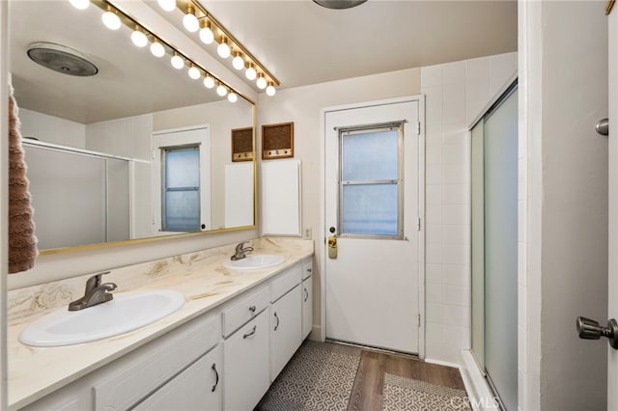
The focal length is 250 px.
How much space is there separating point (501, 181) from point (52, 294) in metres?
2.12

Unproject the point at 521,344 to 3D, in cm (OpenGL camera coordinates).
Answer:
(71, -46, -84)

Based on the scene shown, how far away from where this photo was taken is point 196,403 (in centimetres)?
99

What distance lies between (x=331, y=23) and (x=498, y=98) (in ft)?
3.36

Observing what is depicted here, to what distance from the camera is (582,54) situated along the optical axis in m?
0.75

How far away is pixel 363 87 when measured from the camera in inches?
84.4

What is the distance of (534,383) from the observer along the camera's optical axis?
0.79 meters

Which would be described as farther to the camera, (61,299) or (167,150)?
(167,150)

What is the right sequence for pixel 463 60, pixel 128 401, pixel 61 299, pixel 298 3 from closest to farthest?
pixel 128 401 < pixel 61 299 < pixel 298 3 < pixel 463 60

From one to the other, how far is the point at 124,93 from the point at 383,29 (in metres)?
1.54

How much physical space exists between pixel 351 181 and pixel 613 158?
1615 mm

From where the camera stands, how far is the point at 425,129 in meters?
1.98

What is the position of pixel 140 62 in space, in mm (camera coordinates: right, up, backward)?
(-936, 796, -1413)

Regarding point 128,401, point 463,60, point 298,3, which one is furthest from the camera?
point 463,60

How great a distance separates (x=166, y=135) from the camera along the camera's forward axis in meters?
1.55

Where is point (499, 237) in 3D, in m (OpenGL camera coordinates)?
(1.03, -0.17, -1.37)

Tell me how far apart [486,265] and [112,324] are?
6.57 feet

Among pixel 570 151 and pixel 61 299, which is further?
pixel 61 299

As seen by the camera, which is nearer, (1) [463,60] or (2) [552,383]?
(2) [552,383]

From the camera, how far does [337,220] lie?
2.21 meters

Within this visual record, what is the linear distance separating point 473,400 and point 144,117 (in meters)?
2.55

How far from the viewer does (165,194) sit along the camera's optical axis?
5.09ft

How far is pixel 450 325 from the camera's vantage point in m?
1.93
